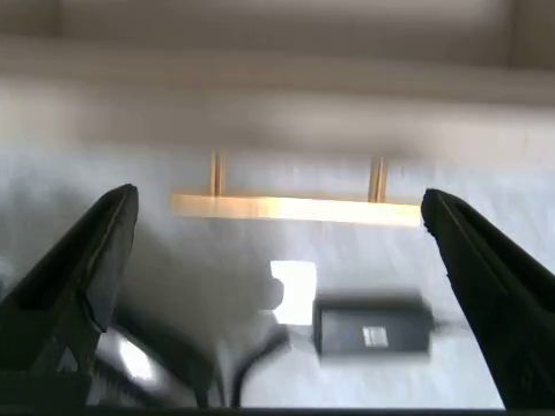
Question: How much is the distance from the spot at 376,316 to the spot at 346,394?
Options: 5.1 in | 7.3 in | 3.6 in
Answer: 7.3 in

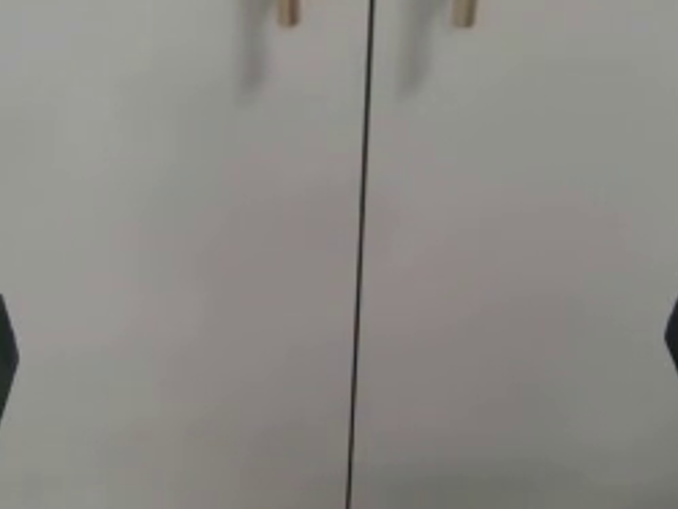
Question: How much is the distance from the spot at 352,292 to the cabinet doors near 379,216?
Options: 0.4 in | 0.8 in | 2.4 in | 1.4 in
Answer: 2.4 in

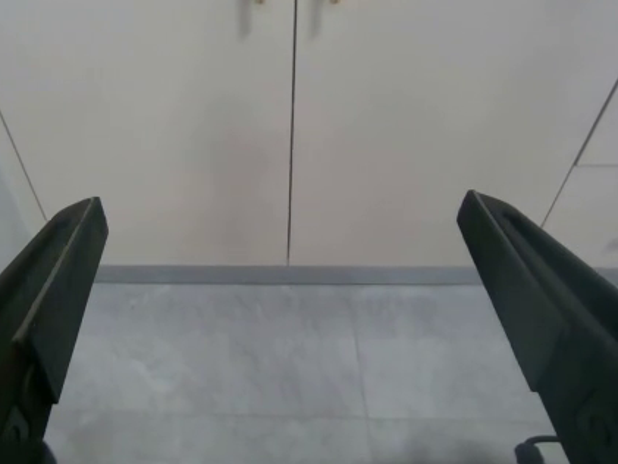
Question: How much is the distance from the spot at 311,12 to the spot at 398,312?
Options: 23.9 in | 2.8 in | 11.7 in | 5.8 in
Answer: 23.9 in

